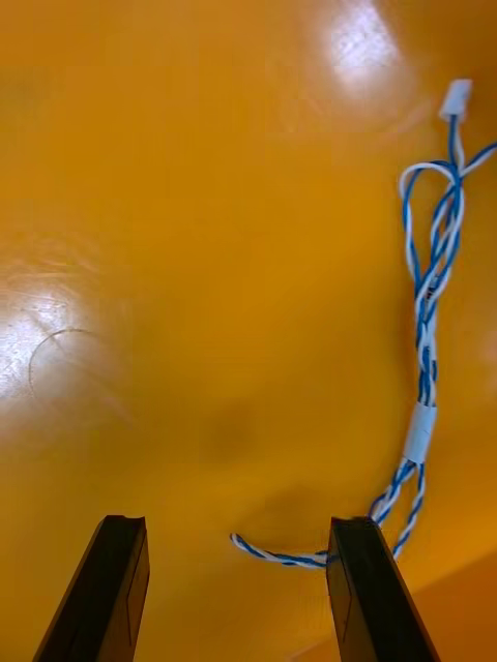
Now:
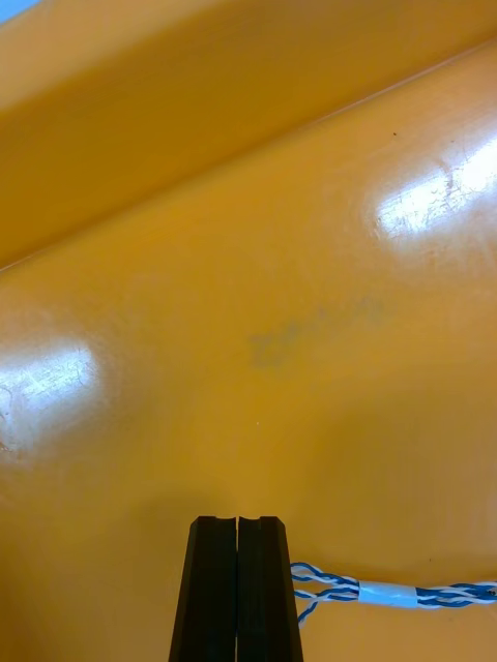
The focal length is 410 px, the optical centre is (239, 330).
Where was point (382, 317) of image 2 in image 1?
[42, 98]
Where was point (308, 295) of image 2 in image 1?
out of view
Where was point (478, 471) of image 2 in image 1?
[225, 263]
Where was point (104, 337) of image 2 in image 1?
out of view
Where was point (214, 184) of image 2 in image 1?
out of view
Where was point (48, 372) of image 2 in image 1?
out of view
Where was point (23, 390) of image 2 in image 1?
out of view
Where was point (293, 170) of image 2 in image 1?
out of view
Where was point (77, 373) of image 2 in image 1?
out of view
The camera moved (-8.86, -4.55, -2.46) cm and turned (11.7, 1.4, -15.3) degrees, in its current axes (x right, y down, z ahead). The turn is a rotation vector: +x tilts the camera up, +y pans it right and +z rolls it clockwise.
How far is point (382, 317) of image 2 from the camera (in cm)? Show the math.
Match in image 1: (42, 98)
Lens distortion: small
With the camera's turn undone = (42, 98) rotated by (-11.7, -1.4, 15.3) degrees = (101, 156)
Parallax in x = 101 - 382 = -281 px
Pixels from centre = 101 - 239 = -138 px
Depth = (focal length * move right - pixels from centre * move ahead) / parallax = (410 * (-8.86) - (-138) * (-2.46)) / (-281) = (-3632.6 - 339.48) / (-281) = -3972.08 / (-281) = 14.1 cm
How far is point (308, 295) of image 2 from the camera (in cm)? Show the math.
Match in image 1: out of view, so can't triangulate
Depth ≈ 14.2 cm
